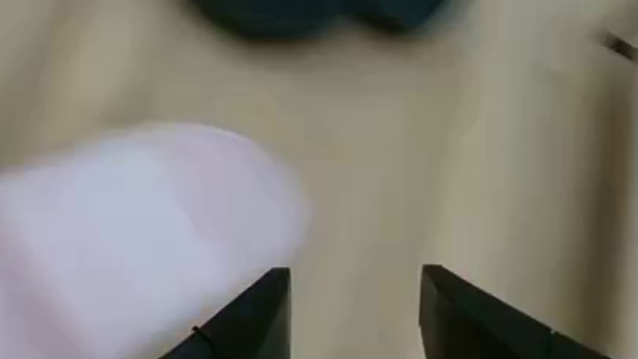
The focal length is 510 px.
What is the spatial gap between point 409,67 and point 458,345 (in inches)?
11.08

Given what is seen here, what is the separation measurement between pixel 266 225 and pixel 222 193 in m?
0.03

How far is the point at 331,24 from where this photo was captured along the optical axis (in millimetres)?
315

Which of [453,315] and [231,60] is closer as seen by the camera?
[453,315]

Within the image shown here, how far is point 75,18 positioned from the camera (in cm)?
29.2

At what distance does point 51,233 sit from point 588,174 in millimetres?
335

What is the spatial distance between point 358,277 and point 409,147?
0.296ft

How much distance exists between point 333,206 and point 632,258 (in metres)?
0.18

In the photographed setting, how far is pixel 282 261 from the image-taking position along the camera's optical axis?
0.28 m

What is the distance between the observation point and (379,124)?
0.33 meters

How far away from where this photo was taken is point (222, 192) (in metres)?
0.29

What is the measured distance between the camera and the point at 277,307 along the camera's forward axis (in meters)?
0.08

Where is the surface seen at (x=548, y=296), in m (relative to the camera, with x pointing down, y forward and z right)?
(0.074, 0.323, 0.145)

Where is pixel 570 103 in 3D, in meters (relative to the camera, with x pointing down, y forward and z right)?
(-0.054, 0.372, 0.180)

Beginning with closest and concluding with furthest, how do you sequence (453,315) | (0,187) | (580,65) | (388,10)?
1. (453,315)
2. (0,187)
3. (388,10)
4. (580,65)

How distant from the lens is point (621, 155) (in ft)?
1.17

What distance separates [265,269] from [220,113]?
0.10m

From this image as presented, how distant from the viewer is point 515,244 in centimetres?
32.7

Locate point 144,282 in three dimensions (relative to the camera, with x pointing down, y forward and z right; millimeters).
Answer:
(45, 217, -75)

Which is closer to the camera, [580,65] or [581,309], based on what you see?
[581,309]

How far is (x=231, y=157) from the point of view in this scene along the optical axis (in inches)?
11.59

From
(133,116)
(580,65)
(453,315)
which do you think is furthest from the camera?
(580,65)
